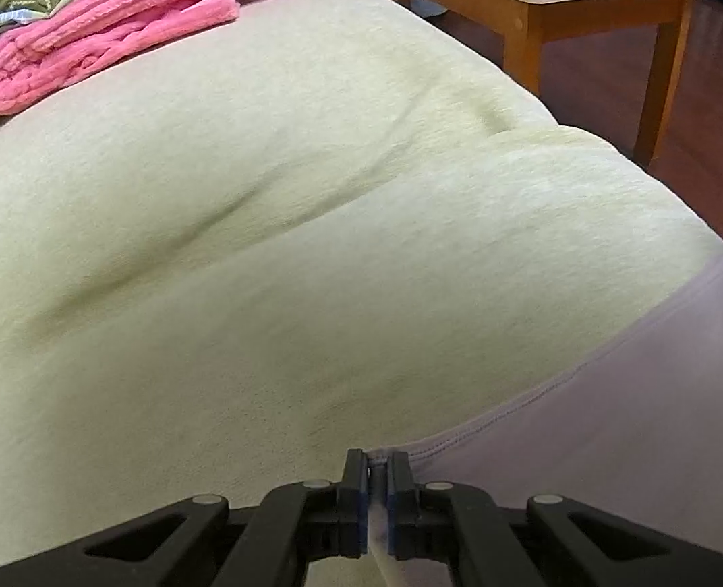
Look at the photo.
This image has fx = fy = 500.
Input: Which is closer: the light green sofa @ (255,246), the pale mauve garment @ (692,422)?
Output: The pale mauve garment
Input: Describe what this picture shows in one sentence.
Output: A black gripper is at the edge of a pale mauve cloth lying on a soft, pale yellow-green surface, with a bright pink folded fabric and wooden furniture legs in the background.
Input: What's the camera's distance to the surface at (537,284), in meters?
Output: 0.220 m
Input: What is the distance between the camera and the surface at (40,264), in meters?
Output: 0.308 m
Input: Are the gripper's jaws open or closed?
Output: Closed, or nearly so
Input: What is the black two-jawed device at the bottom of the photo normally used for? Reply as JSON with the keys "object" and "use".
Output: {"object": "gripper", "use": "grasping and moving things"}
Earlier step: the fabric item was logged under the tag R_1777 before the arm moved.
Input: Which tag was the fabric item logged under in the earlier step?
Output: R_1777
